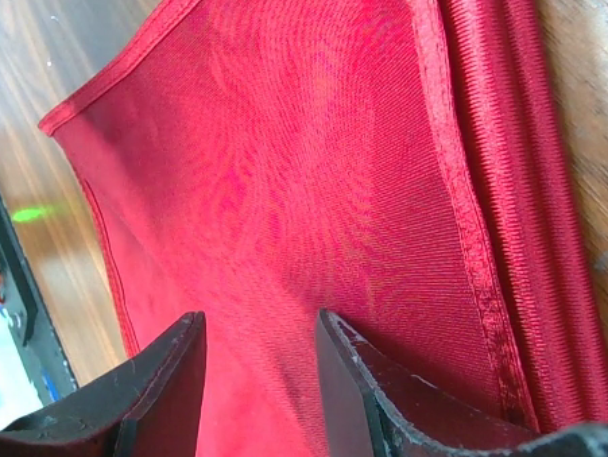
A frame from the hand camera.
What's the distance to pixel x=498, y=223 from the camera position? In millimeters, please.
100 mm
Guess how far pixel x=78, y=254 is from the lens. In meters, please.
0.312 m
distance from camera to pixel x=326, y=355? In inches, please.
4.9 in
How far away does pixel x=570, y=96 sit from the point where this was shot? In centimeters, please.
9.5 cm
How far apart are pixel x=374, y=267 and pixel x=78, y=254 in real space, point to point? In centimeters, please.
23.7 cm
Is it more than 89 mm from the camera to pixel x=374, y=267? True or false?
true
